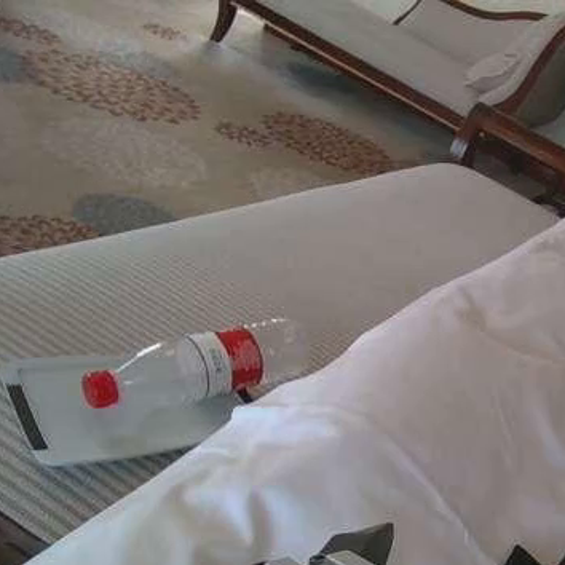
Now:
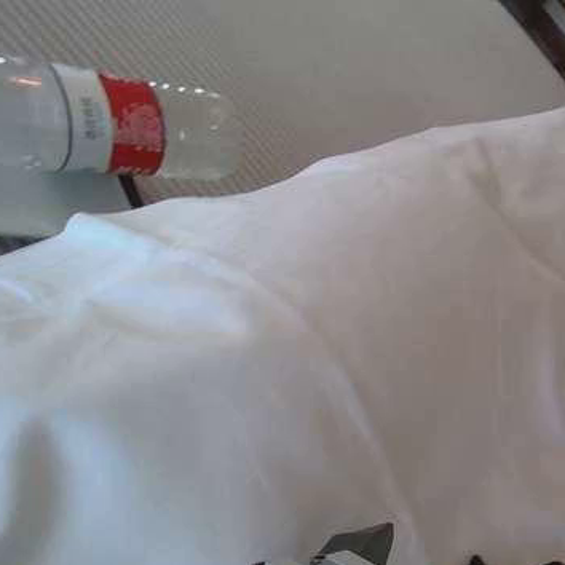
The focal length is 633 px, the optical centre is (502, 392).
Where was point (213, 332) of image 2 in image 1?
[320, 438]
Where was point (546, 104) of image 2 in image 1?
[535, 234]
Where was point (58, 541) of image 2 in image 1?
[275, 544]
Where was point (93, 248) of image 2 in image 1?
[249, 420]
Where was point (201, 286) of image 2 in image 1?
[309, 419]
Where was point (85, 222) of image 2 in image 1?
[240, 410]
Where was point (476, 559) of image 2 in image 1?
[517, 547]
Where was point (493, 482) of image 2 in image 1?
[520, 499]
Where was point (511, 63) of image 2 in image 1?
[496, 213]
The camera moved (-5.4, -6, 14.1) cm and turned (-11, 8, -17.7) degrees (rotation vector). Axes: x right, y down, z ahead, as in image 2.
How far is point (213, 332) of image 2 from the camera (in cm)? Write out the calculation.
Same point in image 1: (320, 438)
Lens distortion: small
Without the rotation = (320, 438) rotated by (11, -8, 17.7) degrees = (231, 241)
Parallax in y = 241 - 332 = -91 px
Pixels from centre = 241 - 392 = -151 px
Depth = (focal length * move down - pixels from centre * move ahead) / parallax = (633 * (-6) - (-151) * 14.1) / (-91) = (-3798 - (-2129.1)) / (-91) = -1668.9 / (-91) = 18.3 cm
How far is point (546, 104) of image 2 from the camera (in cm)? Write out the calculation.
Same point in image 1: (535, 234)
Lens distortion: small
Without the rotation = (535, 234) rotated by (11, -8, 17.7) degrees = (516, 104)
Parallax in x = 516 - 546 = -30 px
Pixels from centre = 516 - 502 = 14 px
Depth = (focal length * move right - pixels from centre * move ahead) / parallax = (633 * (-5.4) - 14 * 14.1) / (-30) = (-3418.2 - 197.4) / (-30) = -3615.6 / (-30) = 120.5 cm
